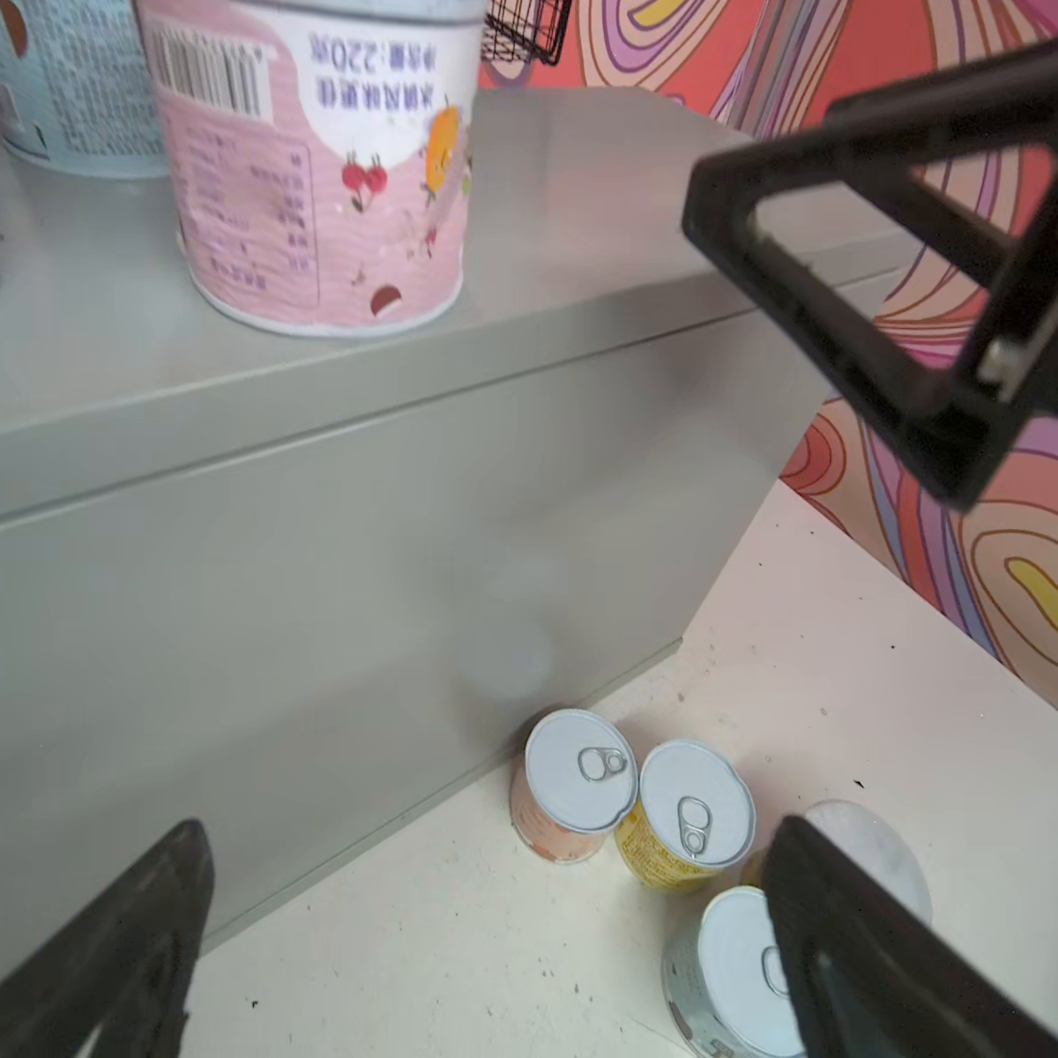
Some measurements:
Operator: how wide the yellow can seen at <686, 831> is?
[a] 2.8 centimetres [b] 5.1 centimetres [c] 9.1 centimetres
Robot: c
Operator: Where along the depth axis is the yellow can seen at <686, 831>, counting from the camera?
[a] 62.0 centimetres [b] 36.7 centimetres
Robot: b
